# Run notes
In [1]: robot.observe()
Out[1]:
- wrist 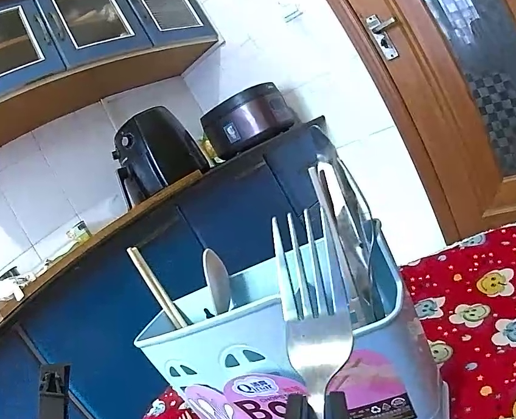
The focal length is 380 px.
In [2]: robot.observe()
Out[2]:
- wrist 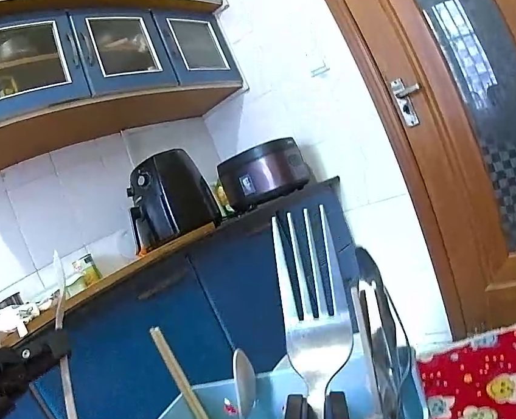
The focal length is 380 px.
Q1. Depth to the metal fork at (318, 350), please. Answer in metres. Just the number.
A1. 0.128

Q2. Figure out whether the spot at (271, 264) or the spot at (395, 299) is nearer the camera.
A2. spot at (271, 264)

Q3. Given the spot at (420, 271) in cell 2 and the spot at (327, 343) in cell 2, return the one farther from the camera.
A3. spot at (420, 271) in cell 2

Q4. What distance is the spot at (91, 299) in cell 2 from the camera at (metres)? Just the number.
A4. 0.682

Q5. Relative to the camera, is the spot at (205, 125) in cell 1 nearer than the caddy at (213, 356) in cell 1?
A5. no

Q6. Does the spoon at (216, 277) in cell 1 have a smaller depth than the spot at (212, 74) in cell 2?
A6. yes

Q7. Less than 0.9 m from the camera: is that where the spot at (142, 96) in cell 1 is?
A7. no

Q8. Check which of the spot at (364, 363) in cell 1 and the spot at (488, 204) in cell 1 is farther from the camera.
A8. spot at (488, 204) in cell 1

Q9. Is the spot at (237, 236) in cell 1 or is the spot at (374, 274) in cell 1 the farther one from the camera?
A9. spot at (237, 236) in cell 1

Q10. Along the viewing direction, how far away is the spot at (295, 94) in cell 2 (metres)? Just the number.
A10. 1.492

